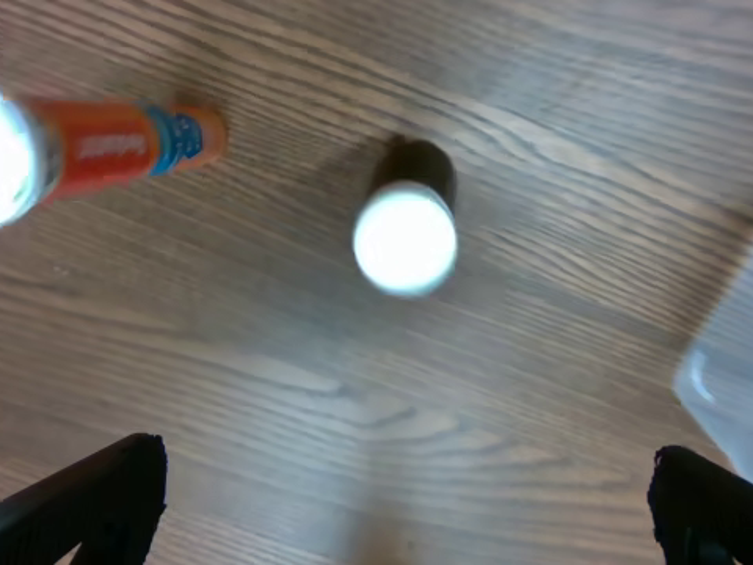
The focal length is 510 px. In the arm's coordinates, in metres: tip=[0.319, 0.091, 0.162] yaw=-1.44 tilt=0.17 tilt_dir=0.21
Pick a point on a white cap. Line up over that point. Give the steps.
White cap: pixel (407, 233)
Spot straight below the gripper: (410, 256)
Offset right in the image ~ 0.000 m
Offset up in the image ~ 0.032 m
Image right, in the arm's axes = (cos(yaw), sin(yaw)) = (cos(-1.44), sin(-1.44)) = (0.130, -0.991)
Image up, in the arm's axes = (-sin(yaw), cos(yaw)) = (0.991, 0.130)
Move = offset right * image right + offset up * image up = 0.000 * (0.130, -0.991) + 0.032 * (0.991, 0.130) = (0.032, 0.004) m
Target = tip + move = (0.319, 0.091) + (0.032, 0.004) = (0.351, 0.095) m
Length of the move = sqrt(0.032**2 + 0.004**2) = 0.032 m
Already lined up (within 0.02 m)? 0.032 >= 0.02, so no
